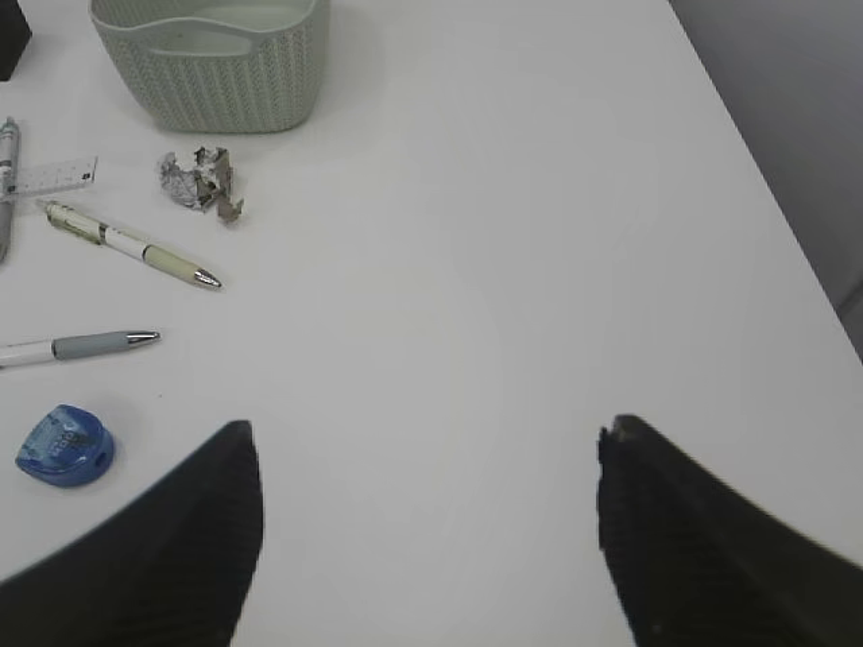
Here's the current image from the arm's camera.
Compare the blue pencil sharpener and the beige pen near column 64, row 216: which is nearer the fingertips?
Answer:
the blue pencil sharpener
